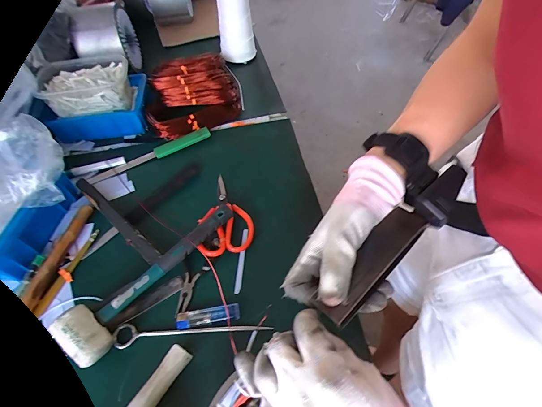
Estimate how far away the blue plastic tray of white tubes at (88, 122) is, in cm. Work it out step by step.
Endpoints: (32, 102), (144, 101)
Actual span: about 22.8 cm
Apparent span = sqrt((144 - 32)^2 + (102 - 101)^2) = 112 px
Focal length: about 310 px
Distance = focal length * actual span / apparent span = 310 * 22.8 / 112 = 63.1 cm
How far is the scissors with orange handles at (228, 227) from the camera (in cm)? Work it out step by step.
Endpoints: (219, 175), (219, 256)
Actual span: about 13.8 cm
Apparent span = 256 - 175 = 81 px
Distance = focal length * actual span / apparent span = 310 * 13.8 / 81 = 52.8 cm
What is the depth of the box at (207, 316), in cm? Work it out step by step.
Endpoints: (175, 322), (240, 310)
Actual span: about 9.2 cm
Apparent span = sqrt((240 - 175)^2 + (322 - 310)^2) = 66 px
Distance = focal length * actual span / apparent span = 310 * 9.2 / 66 = 43.2 cm
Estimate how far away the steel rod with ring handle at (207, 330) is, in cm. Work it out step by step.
Endpoints: (114, 346), (273, 327)
Actual span: about 22.0 cm
Apparent span = sqrt((273 - 114)^2 + (346 - 327)^2) = 160 px
Distance = focal length * actual span / apparent span = 310 * 22.0 / 160 = 42.6 cm
